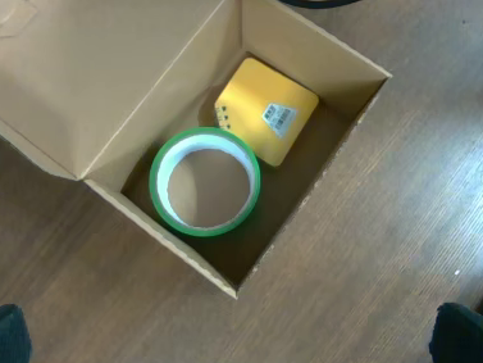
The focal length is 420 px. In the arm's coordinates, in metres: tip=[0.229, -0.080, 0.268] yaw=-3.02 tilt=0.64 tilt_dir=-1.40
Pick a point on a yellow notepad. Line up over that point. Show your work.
Yellow notepad: at (264, 105)
Spot straight below the gripper: (242, 273)
Error right in the picture: about 0.018 m
Error up in the picture: about 0.150 m
Picture right, in the arm's axes = (cos(yaw), sin(yaw)) = (cos(-3.02), sin(-3.02)) = (-0.993, -0.121)
Picture up, in the arm's axes = (-sin(yaw), cos(yaw)) = (0.121, -0.993)
Move = error right * picture right + error up * picture up = 0.018 * (-0.993, -0.121) + 0.150 * (0.121, -0.993) = (0.000, -0.151) m
New position = tip + move = (0.229, -0.080) + (0.000, -0.151) = (0.229, -0.231) m
Distance to move = sqrt(0.000^2 + (-0.151)^2) = 0.151 m
Lined up before moving (within 0.02 m)? 0.151 >= 0.02, so no
